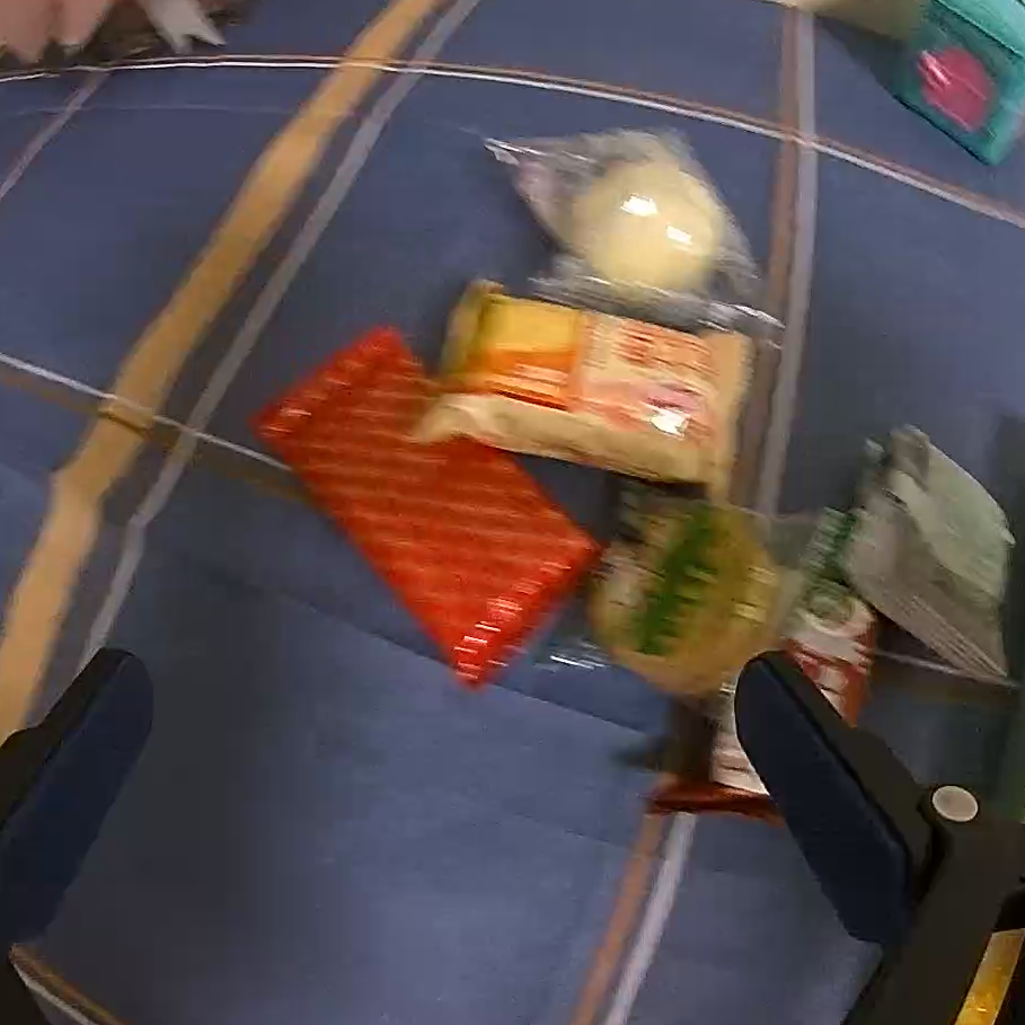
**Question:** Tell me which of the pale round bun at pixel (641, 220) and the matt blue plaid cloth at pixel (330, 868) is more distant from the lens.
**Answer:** The pale round bun

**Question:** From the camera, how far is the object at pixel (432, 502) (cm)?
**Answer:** 21.4 centimetres

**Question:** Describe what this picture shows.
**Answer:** A blurry view past two dark gripper fingers shows several packaged items, which look like snacks, lying on a patterned cloth.

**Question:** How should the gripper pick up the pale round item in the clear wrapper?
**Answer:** Close on it gently so that it isn't squashed, or lift it by the loose wrapper.

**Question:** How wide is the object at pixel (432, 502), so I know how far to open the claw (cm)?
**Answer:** 5.2 centimetres

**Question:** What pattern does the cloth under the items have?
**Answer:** It has a plaid pattern of crossing lines in white, grey and tan on blue.

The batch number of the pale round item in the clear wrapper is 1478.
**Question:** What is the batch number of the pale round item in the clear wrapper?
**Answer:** Its batch number is 1478.

